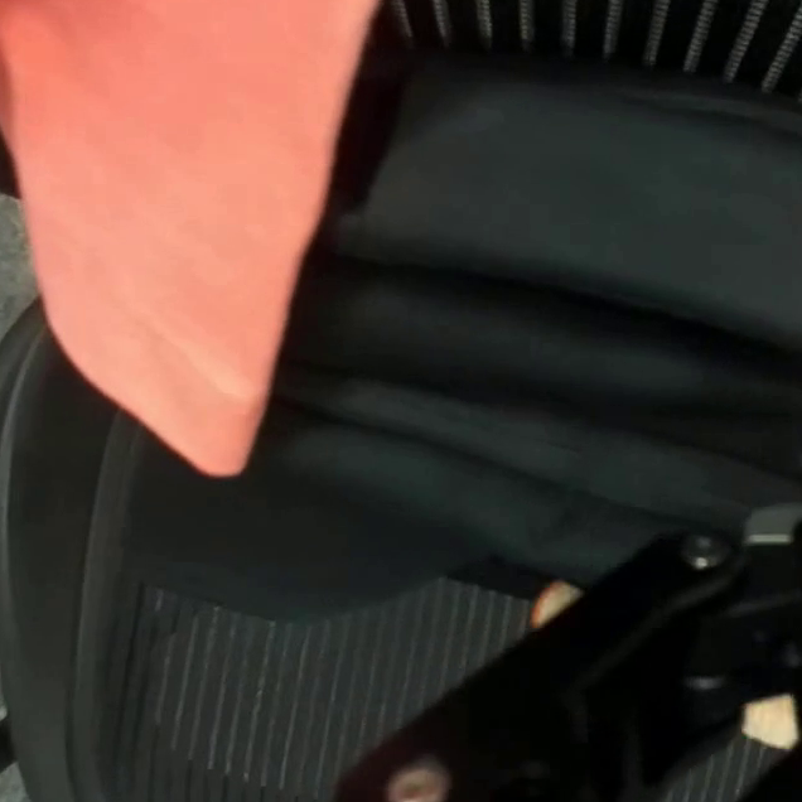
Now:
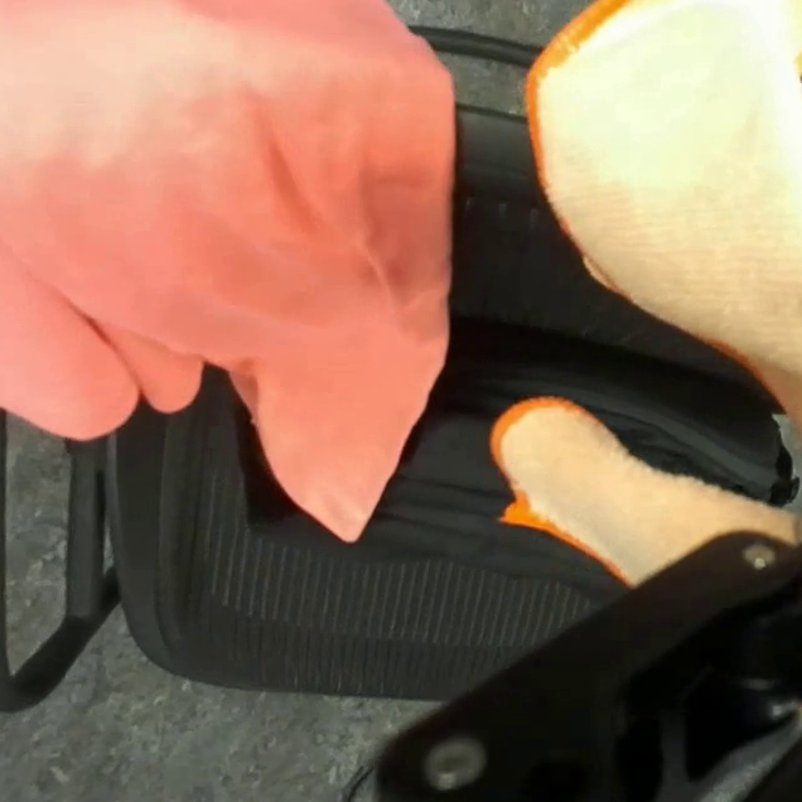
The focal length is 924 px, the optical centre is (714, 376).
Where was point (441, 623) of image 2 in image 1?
hidden
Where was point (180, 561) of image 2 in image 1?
[109, 679]
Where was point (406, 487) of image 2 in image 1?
[357, 315]
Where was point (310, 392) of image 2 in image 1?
[100, 23]
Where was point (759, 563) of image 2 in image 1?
on the gripper
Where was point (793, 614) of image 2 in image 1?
on the gripper
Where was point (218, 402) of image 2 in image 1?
hidden
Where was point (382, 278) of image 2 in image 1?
out of view
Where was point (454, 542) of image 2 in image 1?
[487, 501]
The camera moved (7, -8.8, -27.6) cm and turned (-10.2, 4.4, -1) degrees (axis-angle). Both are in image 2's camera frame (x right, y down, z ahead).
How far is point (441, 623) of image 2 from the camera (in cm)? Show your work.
In image 1: hidden, so can't triangulate
Depth by eye: about 92.8 cm
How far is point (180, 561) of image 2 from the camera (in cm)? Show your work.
In image 1: (109, 679)
Lens distortion: small
With the camera's turn undone = (109, 679) rotated by (10.2, -4.4, 1) degrees = (26, 505)
Disparity in x = 26 - 180 = -154 px
Pixels from centre = 26 - 714 = -688 px
Depth = (focal length * move right - pixels from centre * move ahead) / disparity = (924 * 7 - (-688) * (-27.6)) / (-154) = (6468 - 18988.8) / (-154) = -12520.8 / (-154) = 81.3 cm
